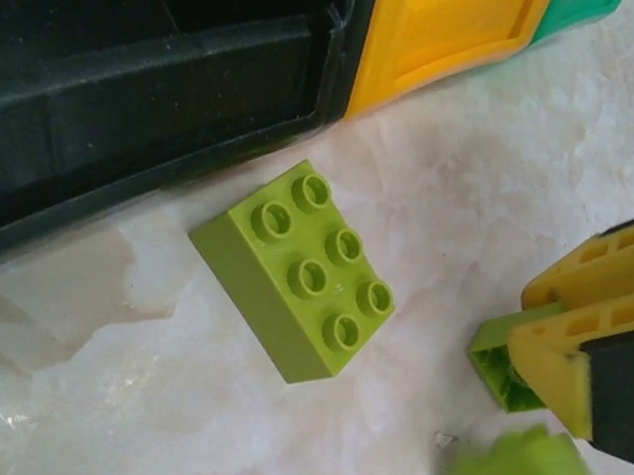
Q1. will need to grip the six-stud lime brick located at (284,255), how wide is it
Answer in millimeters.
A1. Roughly 37 millimeters.

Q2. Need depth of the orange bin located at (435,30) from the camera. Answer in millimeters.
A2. Roughly 157 millimeters.

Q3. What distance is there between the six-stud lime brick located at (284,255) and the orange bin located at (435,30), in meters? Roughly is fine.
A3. Roughly 0.08 meters.

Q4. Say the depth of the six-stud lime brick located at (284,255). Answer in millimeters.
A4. Roughly 137 millimeters.

